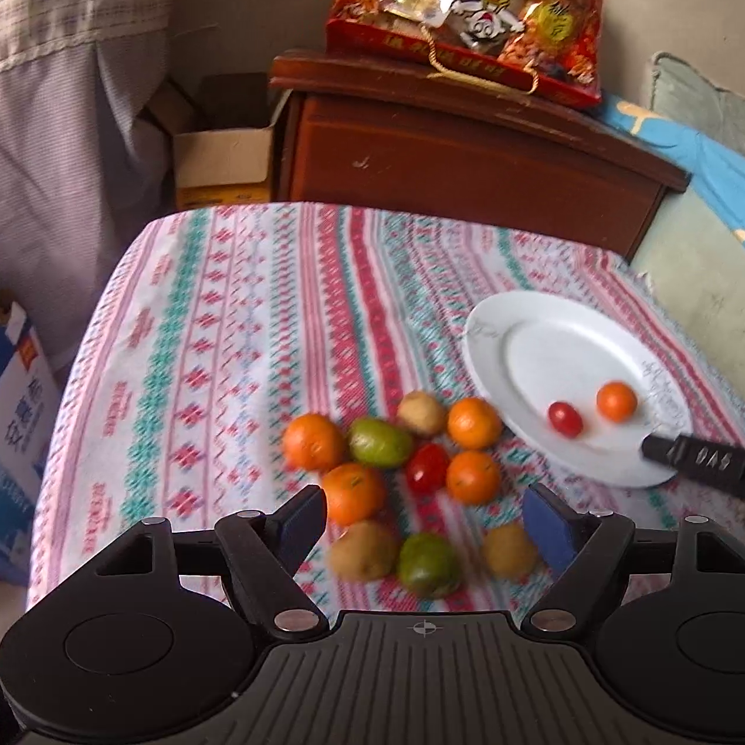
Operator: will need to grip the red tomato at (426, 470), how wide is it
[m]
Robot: approx. 0.022 m
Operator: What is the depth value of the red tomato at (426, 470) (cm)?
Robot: approx. 23.0 cm
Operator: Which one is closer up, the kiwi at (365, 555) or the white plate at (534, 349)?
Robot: the kiwi
